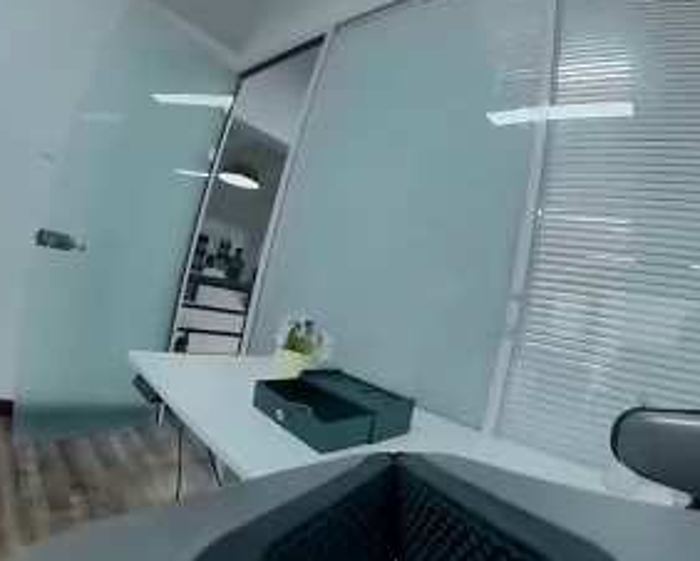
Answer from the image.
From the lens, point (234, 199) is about 3.04 meters away.
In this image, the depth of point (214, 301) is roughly 2.82 meters.
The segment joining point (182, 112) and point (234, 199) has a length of 0.92 meters.
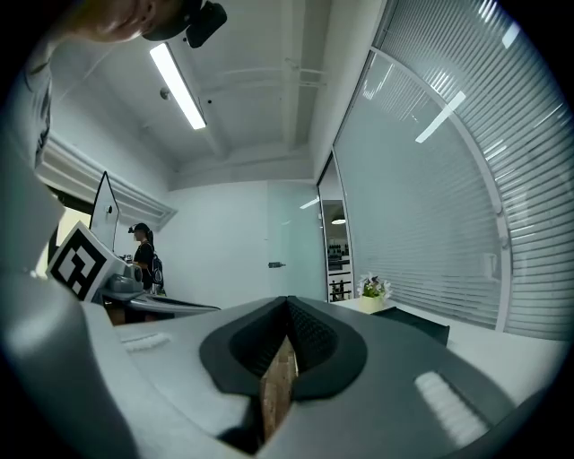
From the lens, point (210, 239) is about 2.24 meters away.
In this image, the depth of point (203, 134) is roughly 2.21 meters.
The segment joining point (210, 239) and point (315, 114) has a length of 2.97 meters.
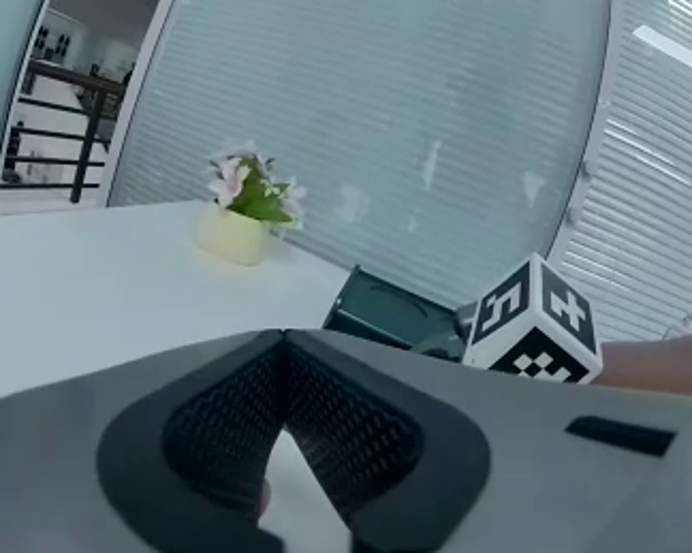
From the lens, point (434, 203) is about 0.67 meters away.
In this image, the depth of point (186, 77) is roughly 0.67 meters.
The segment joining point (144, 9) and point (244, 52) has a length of 1.88 meters.
